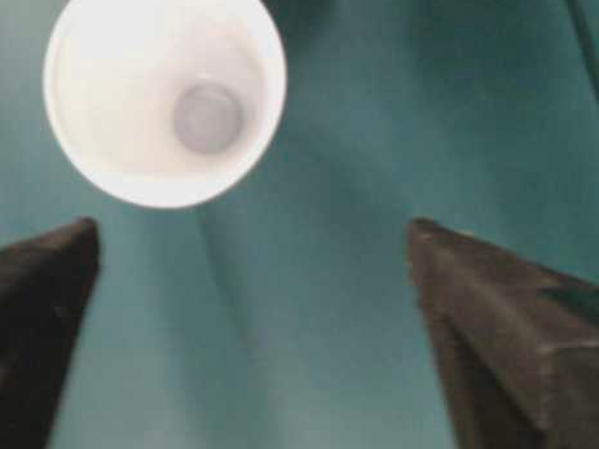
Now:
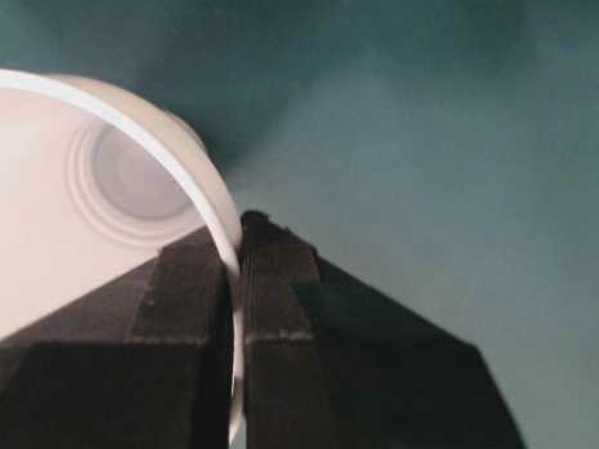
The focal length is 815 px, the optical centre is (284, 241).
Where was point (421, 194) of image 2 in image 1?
[375, 154]
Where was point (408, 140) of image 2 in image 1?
[369, 119]
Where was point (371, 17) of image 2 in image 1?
[351, 47]
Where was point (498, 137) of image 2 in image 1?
[424, 121]
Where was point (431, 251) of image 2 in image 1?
[381, 192]
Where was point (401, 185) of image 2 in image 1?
[364, 147]
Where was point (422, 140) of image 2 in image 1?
[377, 120]
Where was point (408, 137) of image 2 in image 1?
[369, 118]
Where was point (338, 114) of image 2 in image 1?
[328, 101]
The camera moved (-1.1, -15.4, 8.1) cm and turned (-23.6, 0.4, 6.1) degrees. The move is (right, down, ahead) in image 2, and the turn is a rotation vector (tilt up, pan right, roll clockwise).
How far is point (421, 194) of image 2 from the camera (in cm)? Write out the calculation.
Same point in image 1: (375, 154)
Lens distortion: small
Corrected for the turn = (375, 154) rotated by (23.6, -0.4, -6.1) degrees = (351, -234)
Parallax in y = -234 - 194 = -428 px
Pixels from centre = -234 - 241 = -475 px
Depth = (focal length * move down - pixels from centre * move ahead) / parallax = (815 * (-15.4) - (-475) * 8.1) / (-428) = (-12551 - (-3847.5)) / (-428) = -8703.5 / (-428) = 20.3 cm
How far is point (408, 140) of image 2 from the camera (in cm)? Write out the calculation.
Same point in image 1: (369, 119)
Lens distortion: small
Corrected for the turn = (369, 119) rotated by (23.6, -0.4, -6.1) degrees = (341, -280)
Parallax in y = -280 - 140 = -420 px
Pixels from centre = -280 - 241 = -521 px
Depth = (focal length * move down - pixels from centre * move ahead) / parallax = (815 * (-15.4) - (-521) * 8.1) / (-420) = (-12551 - (-4220.1)) / (-420) = -8330.9 / (-420) = 19.8 cm
